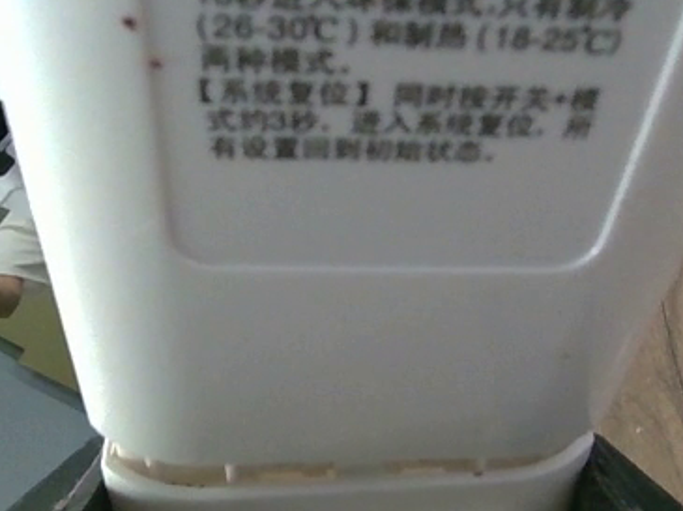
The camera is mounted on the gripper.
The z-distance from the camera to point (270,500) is 7.8cm.
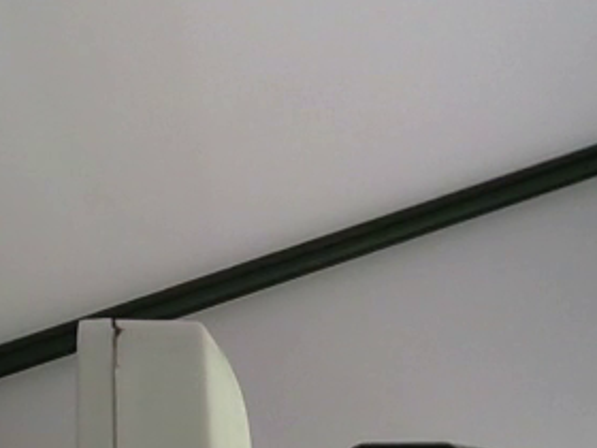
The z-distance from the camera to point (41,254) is 84.2cm.
